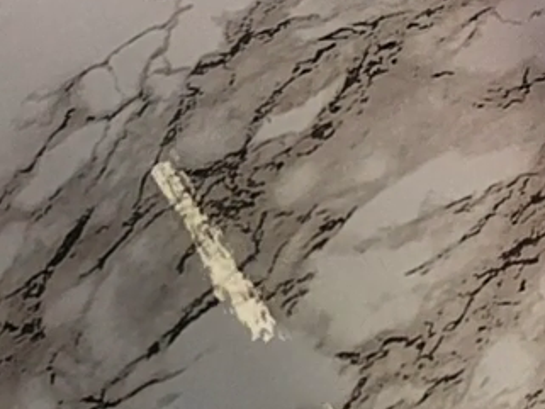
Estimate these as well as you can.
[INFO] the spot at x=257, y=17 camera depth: 0.122 metres
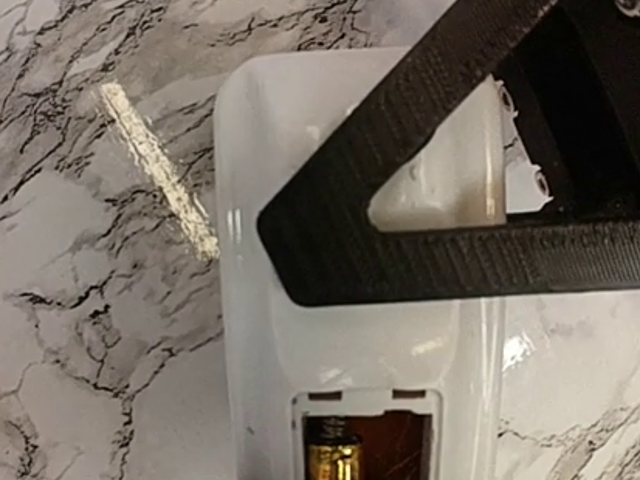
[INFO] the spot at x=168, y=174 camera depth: 0.152 metres
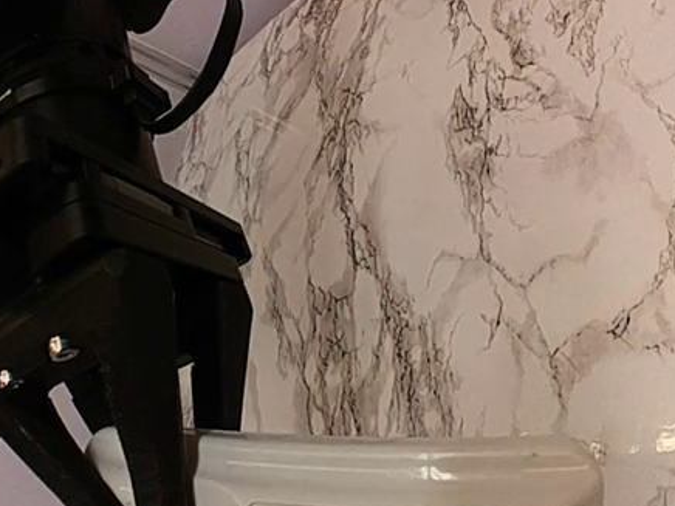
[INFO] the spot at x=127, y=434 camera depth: 0.102 metres
